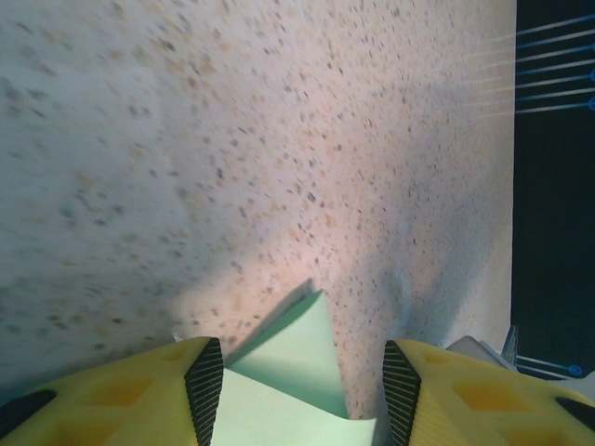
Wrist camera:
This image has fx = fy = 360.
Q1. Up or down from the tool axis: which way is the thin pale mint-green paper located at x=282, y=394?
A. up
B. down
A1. B

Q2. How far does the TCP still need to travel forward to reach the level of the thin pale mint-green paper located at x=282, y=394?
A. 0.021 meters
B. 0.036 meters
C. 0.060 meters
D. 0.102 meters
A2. A

